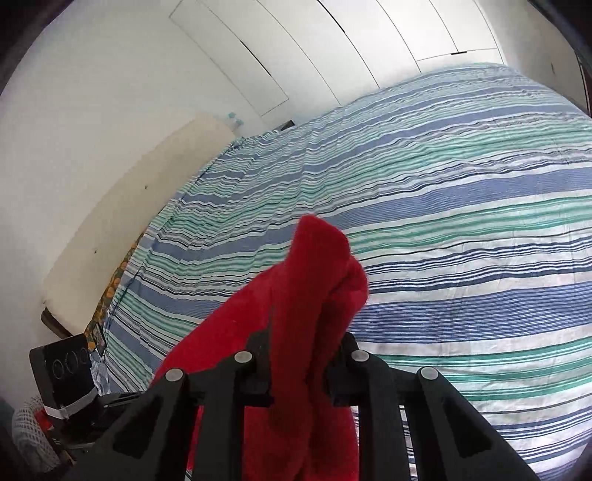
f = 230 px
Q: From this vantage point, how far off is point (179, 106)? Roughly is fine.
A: Point (179, 106) sits about 51in away.
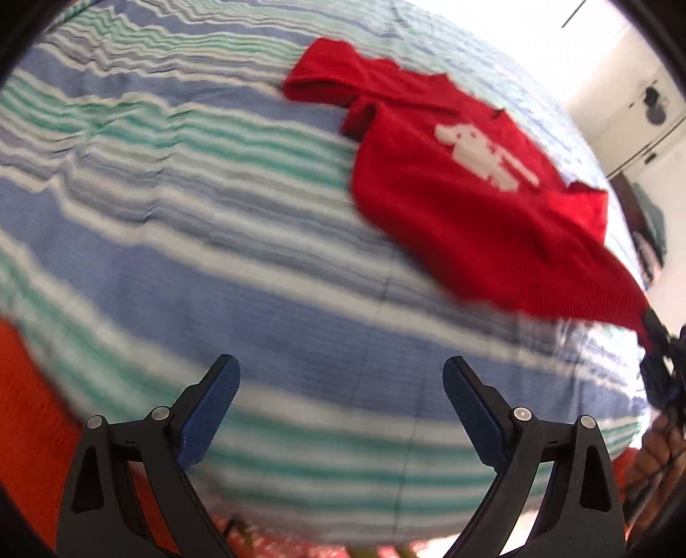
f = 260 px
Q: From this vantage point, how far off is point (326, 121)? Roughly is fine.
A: Point (326, 121) sits about 8in away.
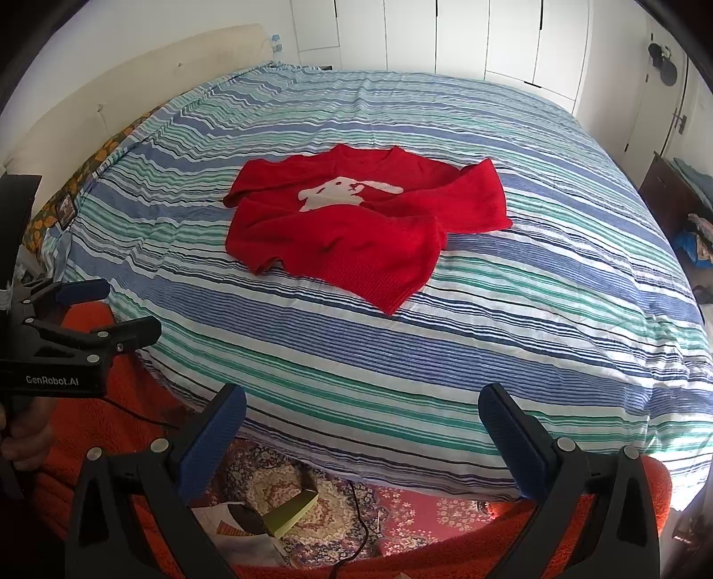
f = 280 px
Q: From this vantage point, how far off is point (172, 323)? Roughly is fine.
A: Point (172, 323) sits about 13in away.
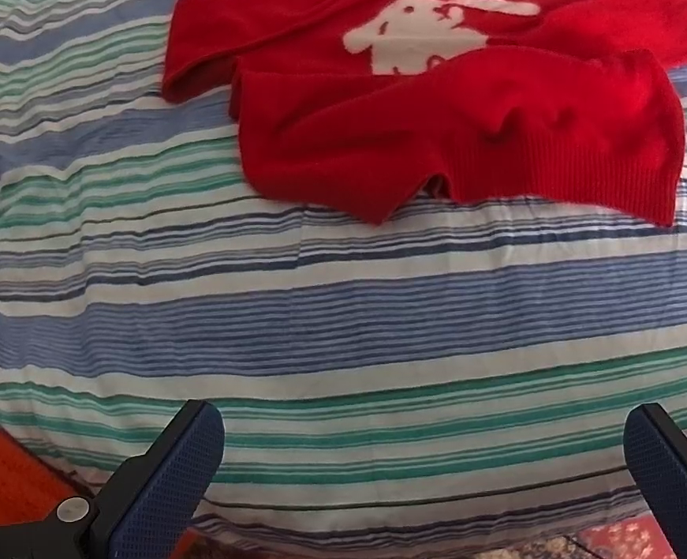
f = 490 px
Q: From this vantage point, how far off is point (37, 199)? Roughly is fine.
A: Point (37, 199) sits about 15in away.
